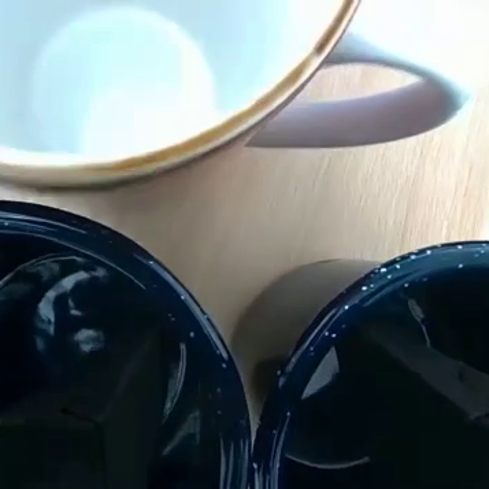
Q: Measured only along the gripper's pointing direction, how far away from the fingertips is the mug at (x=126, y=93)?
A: Roughly 8.0 cm.
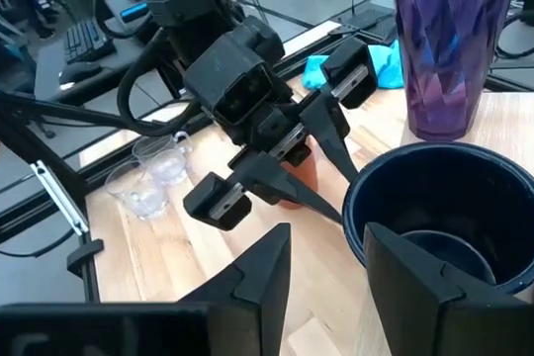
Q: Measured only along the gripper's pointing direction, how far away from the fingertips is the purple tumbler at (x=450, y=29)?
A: Roughly 16.1 cm.
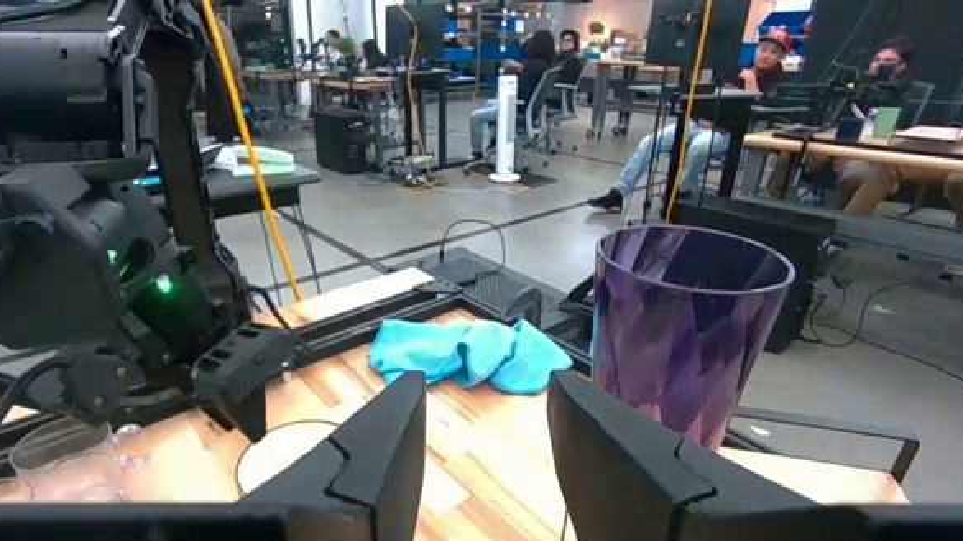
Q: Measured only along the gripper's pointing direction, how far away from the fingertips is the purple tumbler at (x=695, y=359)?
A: Roughly 12.5 cm.
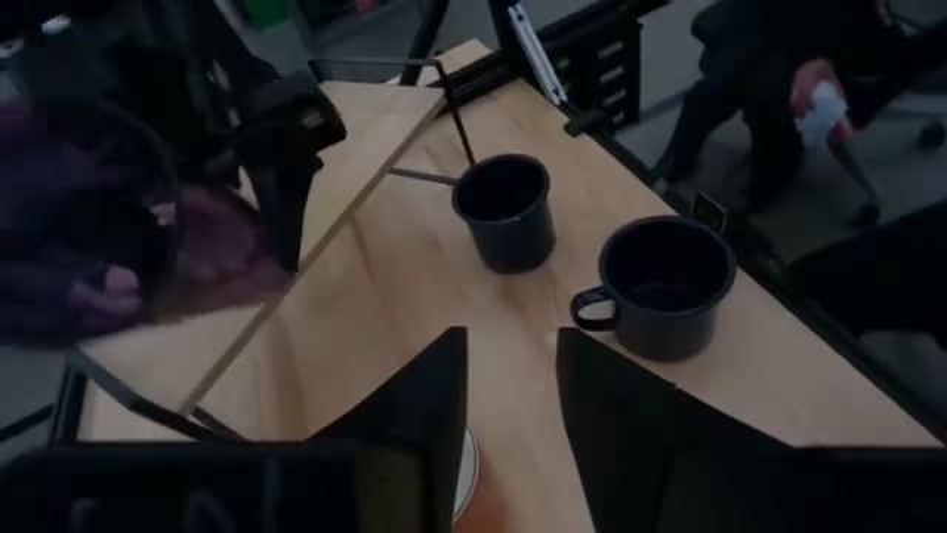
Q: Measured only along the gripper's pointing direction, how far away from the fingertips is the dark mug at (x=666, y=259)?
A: Roughly 32.0 cm.
